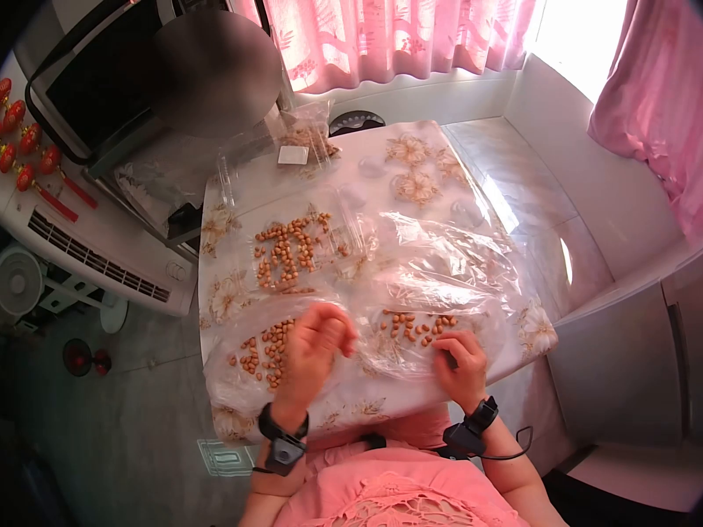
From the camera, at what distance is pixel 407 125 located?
0.60 metres

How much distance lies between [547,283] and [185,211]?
1.41 meters

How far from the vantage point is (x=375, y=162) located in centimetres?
56.4

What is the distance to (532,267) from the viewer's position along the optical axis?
37.95 inches

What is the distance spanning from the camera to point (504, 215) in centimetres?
181.3

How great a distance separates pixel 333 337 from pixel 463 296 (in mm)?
199

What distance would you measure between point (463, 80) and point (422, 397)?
4.313ft

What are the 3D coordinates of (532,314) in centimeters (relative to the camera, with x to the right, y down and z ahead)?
(32.7, 9.5, 40.3)

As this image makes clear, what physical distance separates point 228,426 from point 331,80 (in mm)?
1154

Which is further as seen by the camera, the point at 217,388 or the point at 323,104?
the point at 323,104

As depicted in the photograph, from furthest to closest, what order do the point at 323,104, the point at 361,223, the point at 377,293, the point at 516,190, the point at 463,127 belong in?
the point at 463,127
the point at 516,190
the point at 323,104
the point at 361,223
the point at 377,293

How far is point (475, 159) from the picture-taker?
1.21 meters

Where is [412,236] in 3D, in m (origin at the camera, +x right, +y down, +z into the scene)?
(0.102, -0.046, 0.446)

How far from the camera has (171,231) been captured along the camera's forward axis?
2.449 ft

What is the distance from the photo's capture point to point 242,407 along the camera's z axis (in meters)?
0.38

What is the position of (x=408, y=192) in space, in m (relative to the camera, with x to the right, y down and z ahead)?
(0.115, -0.145, 0.526)

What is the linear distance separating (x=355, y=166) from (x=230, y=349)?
44.4 centimetres

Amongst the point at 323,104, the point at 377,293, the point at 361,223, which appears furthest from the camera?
the point at 323,104

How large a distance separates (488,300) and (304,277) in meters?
0.30

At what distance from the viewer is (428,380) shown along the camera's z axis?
1.296 feet

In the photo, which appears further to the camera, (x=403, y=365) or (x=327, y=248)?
(x=327, y=248)

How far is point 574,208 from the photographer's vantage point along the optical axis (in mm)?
1023

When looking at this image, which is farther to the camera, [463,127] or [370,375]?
[463,127]
